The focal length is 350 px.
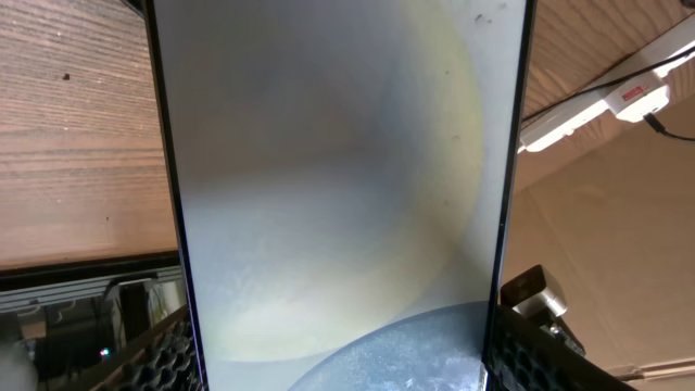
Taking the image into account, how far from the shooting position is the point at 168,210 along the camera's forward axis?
31.5 cm

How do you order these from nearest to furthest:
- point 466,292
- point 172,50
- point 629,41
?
point 172,50, point 466,292, point 629,41

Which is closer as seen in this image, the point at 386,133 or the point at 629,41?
the point at 386,133

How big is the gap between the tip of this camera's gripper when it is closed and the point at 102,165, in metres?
0.219

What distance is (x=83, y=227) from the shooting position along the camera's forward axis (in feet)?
0.951

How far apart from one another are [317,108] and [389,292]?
0.041m

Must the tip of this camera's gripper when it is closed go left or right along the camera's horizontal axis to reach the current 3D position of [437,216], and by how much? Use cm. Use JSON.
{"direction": "right", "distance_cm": 1.9}

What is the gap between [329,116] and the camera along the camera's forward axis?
63 millimetres

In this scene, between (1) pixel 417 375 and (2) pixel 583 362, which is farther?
(1) pixel 417 375

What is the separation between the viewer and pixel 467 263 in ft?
0.247

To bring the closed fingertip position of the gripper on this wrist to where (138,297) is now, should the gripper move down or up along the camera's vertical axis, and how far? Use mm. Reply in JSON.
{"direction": "down", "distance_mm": 77}

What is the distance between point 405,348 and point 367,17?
6.8 cm

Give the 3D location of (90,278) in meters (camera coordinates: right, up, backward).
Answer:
(-0.256, -0.082, -0.347)

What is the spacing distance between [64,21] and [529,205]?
906 mm

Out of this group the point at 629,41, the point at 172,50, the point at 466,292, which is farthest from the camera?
the point at 629,41

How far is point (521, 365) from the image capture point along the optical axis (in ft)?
0.247

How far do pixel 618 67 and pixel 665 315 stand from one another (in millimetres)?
561

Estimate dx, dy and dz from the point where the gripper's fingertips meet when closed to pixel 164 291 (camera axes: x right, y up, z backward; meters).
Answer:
(-0.211, -0.076, -0.309)

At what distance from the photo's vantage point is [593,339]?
2.525 ft

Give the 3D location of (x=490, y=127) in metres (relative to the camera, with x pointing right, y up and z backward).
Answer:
(0.027, 0.013, -0.067)

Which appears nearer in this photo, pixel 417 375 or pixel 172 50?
pixel 172 50

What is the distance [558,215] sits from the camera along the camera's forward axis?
2.644 ft

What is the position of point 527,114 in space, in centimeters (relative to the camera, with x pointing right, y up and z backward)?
(21.5, 9.8, -42.1)

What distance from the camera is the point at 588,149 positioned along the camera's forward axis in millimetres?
726

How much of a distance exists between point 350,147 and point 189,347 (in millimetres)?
59

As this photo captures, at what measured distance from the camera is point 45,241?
28.9cm

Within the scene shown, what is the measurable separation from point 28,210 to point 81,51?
154 millimetres
